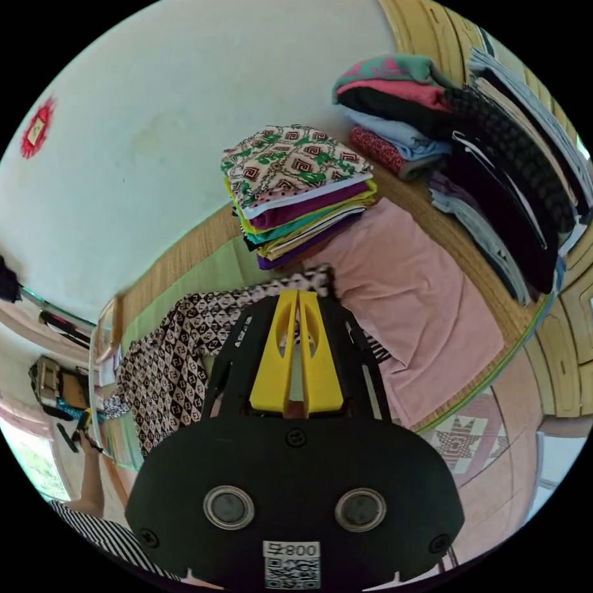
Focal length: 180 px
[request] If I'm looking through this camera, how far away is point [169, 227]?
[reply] 79.6 cm or so.
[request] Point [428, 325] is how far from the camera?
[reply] Looks like 34.9 cm.
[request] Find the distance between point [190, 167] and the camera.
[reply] I'd say 63.4 cm.
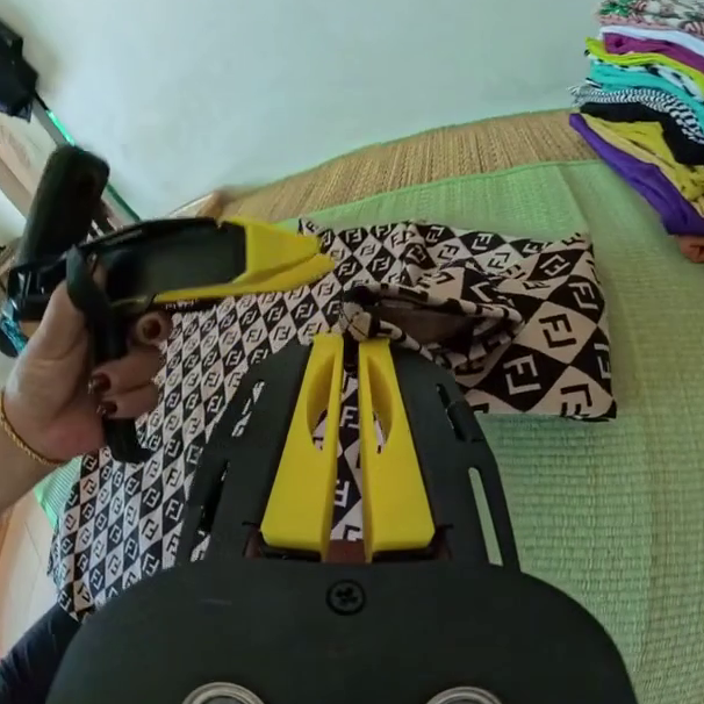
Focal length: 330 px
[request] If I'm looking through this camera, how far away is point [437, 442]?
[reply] 7.9 cm or so.
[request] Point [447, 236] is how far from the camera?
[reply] Looks like 42.9 cm.
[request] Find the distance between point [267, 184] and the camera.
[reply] I'd say 95.3 cm.
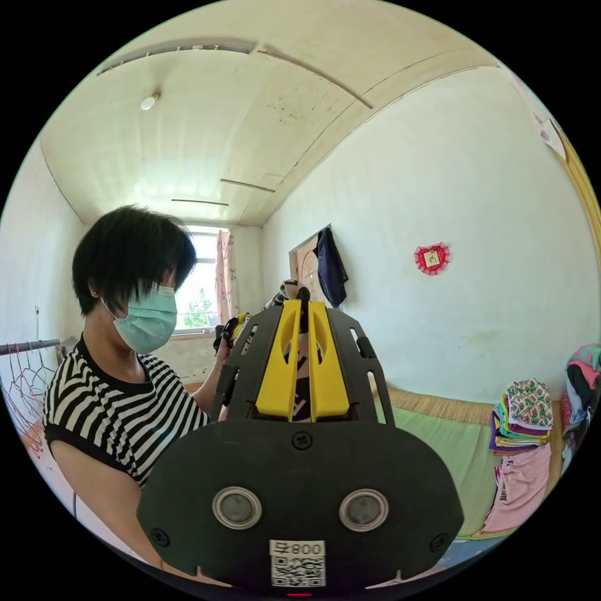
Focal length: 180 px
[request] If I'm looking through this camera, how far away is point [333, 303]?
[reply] 226.4 cm or so.
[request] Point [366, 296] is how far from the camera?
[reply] Looks like 195.4 cm.
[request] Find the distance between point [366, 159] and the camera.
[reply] I'd say 166.8 cm.
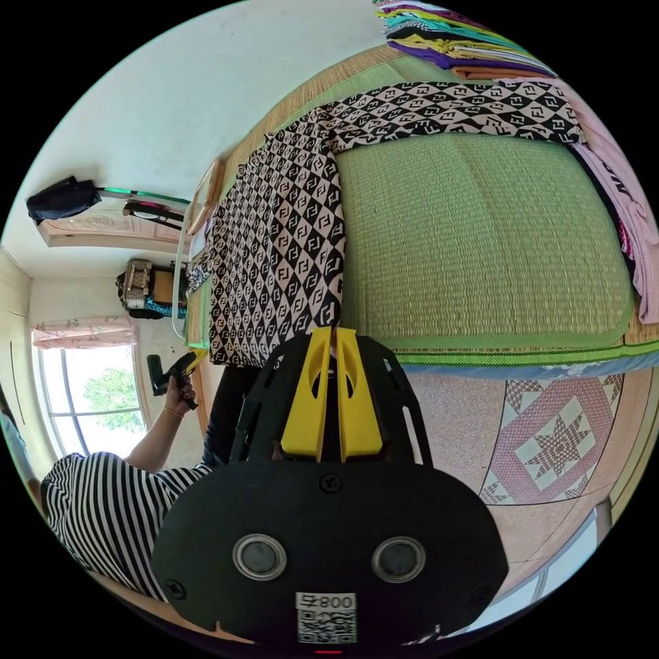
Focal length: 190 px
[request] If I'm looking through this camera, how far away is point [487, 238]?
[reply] 14.3 cm or so.
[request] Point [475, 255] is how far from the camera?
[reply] Looks like 15.4 cm.
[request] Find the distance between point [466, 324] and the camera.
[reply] I'd say 16.5 cm.
